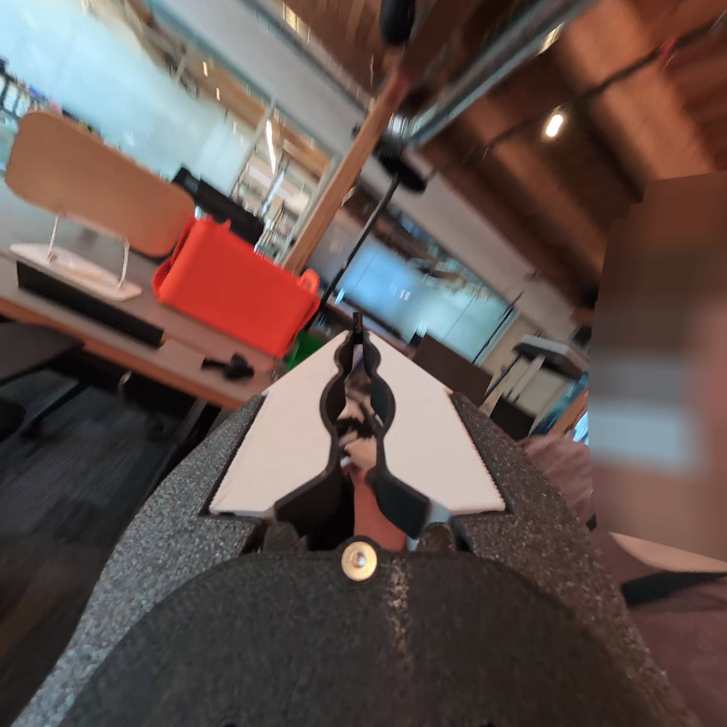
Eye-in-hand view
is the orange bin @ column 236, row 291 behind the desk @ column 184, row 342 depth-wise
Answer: Yes.
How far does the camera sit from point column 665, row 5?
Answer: About 187.6 centimetres.
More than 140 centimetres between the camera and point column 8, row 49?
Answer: Yes.
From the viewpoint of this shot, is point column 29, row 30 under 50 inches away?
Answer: No.
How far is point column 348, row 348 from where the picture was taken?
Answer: About 12.1 centimetres.
